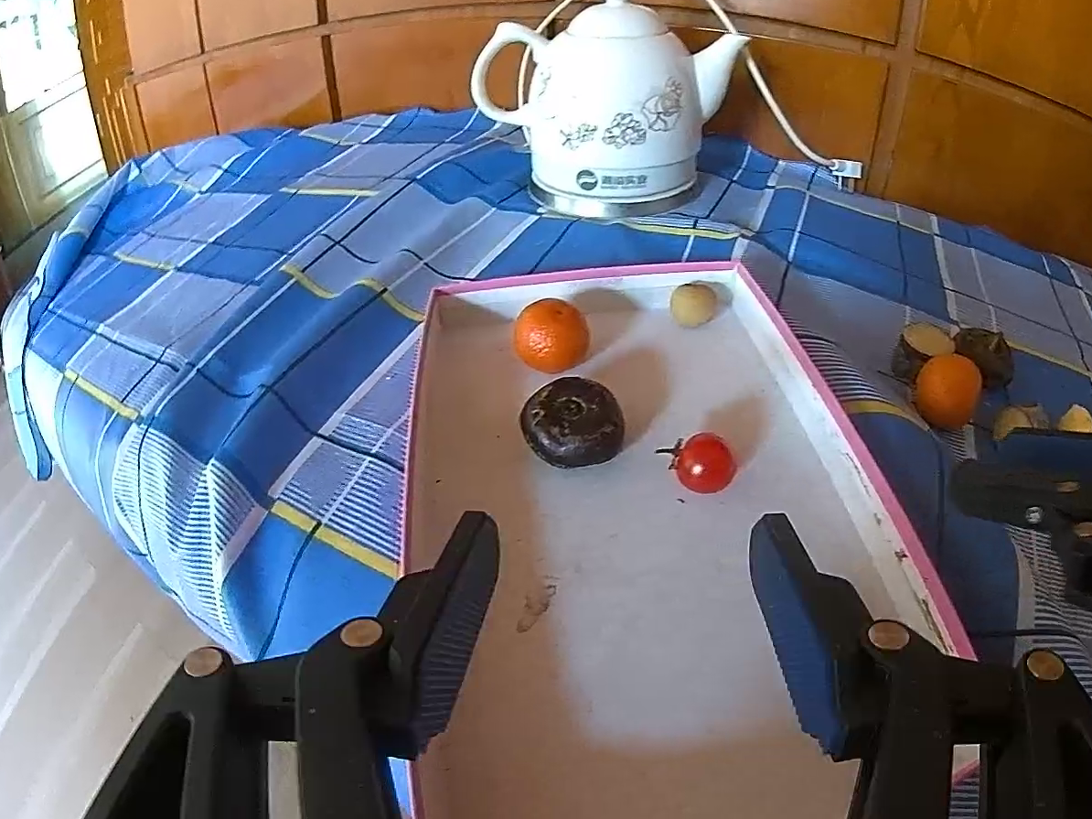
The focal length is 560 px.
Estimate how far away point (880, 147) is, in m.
0.522
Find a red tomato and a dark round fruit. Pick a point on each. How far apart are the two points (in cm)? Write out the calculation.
Red tomato: pixel (705, 466), depth ≈ 22.7 cm
Dark round fruit: pixel (572, 425), depth ≈ 24.1 cm
Gap in the image plane ≈ 5.8 cm
Depth gap = 24.1 - 22.7 = 1.4 cm
Distance = sqrt(gap in the image plane^2 + depth gap^2) = sqrt(5.8^2 + 1.4^2) = 6.0 cm
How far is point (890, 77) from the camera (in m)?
0.474
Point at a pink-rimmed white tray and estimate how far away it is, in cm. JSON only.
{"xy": [624, 751], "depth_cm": 15.8}
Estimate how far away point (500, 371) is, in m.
0.299
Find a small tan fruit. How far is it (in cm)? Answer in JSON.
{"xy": [695, 301], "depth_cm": 32.0}
